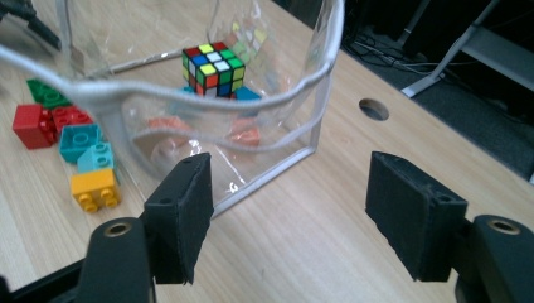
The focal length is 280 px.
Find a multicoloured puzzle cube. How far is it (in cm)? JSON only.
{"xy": [214, 68], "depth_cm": 31.3}
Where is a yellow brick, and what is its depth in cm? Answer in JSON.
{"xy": [95, 192], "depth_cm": 22.8}
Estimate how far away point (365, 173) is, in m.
0.34
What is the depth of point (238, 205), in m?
0.28
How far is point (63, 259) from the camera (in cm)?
21.9
